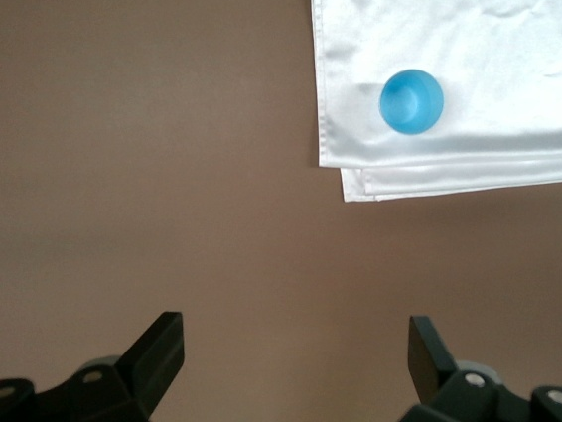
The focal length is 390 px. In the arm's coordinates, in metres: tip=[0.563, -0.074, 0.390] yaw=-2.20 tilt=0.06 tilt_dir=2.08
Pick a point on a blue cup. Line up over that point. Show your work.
Blue cup: pixel (410, 100)
Going straight down, the gripper lands at: (320, 192)
Gap right in the image ≈ 0.117 m
Gap up in the image ≈ 0.122 m
Image right, in the arm's axes = (cos(yaw), sin(yaw)) = (cos(-2.20), sin(-2.20)) = (-0.589, -0.808)
Image up, in the arm's axes = (-sin(yaw), cos(yaw)) = (0.808, -0.589)
Move = gap right * image right + gap up * image up = 0.117 * (-0.589, -0.808) + 0.122 * (0.808, -0.589) = (0.030, -0.166) m
New position = tip + move = (0.563, -0.074) + (0.030, -0.166) = (0.593, -0.240) m
Distance to move = sqrt(0.030^2 + (-0.166)^2) = 0.169 m
Lined up already (within 0.02 m)? 0.169 >= 0.02, so no
